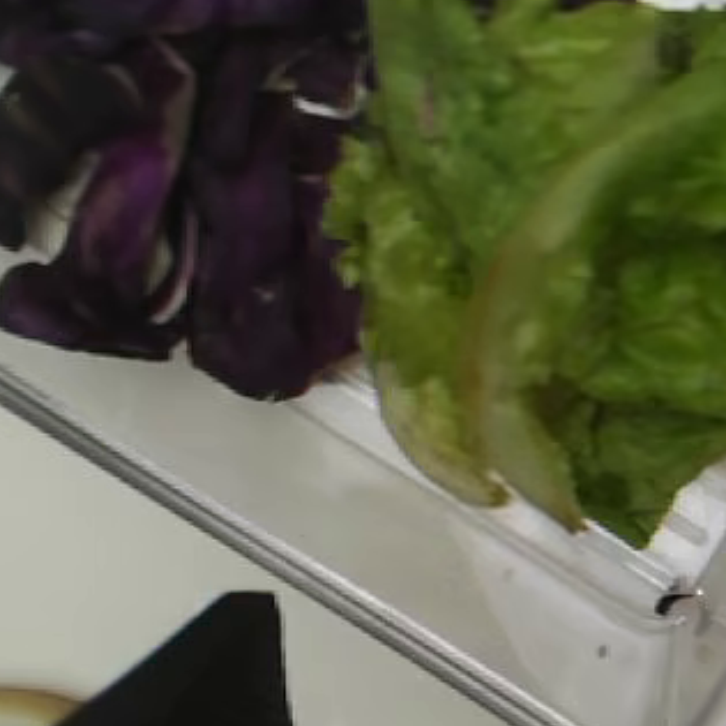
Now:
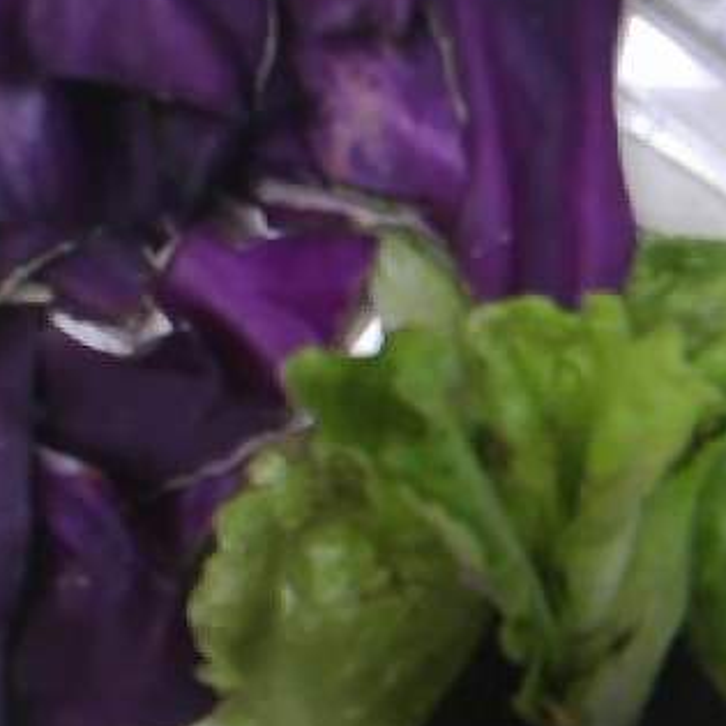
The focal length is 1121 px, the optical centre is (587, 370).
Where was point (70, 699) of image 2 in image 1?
[323, 306]
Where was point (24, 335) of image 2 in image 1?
[282, 110]
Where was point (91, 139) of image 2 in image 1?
out of view
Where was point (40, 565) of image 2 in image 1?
[299, 238]
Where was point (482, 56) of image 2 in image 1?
out of view
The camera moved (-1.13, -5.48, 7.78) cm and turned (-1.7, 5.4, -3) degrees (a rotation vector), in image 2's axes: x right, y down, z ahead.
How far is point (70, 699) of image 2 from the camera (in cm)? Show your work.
In image 1: (323, 306)
Lens distortion: small
Corrected for the turn = (323, 306) rotated by (1.7, -5.4, 3) degrees = (213, 253)
Shift in y = 253 − 699 = -446 px
Pixels from centre = 253 − 370 = -117 px
Depth = (focal length × move down − pixels from centre × move ahead) / shift = (1121 × (-5.48) − (-117) × 7.78) / (-446) = (-6143.08 − (-910.26)) / (-446) = -5232.82 / (-446) = 11.7 cm
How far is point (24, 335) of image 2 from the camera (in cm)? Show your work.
In image 1: (282, 110)
Lens distortion: small
Corrected for the turn = (282, 110) rotated by (1.7, -5.4, 3) degrees = (178, 47)
Shift in y = 47 − 335 = -288 px
Pixels from centre = 47 − 370 = -323 px
Depth = (focal length × move down − pixels from centre × move ahead) / shift = (1121 × (-5.48) − (-323) × 7.78) / (-288) = (-6143.08 − (-2512.94)) / (-288) = -3630.14 / (-288) = 12.6 cm
